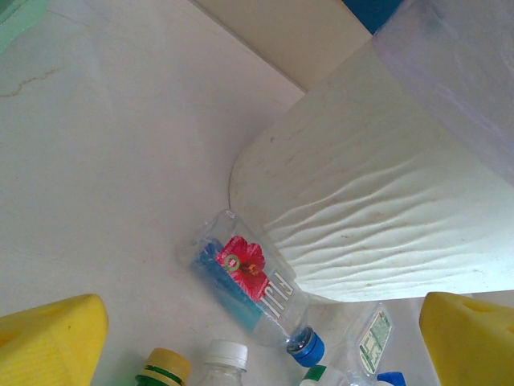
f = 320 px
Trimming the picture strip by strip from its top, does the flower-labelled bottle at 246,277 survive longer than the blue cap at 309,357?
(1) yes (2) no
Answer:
(2)
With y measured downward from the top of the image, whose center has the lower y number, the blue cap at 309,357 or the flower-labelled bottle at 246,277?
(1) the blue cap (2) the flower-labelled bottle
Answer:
(2)
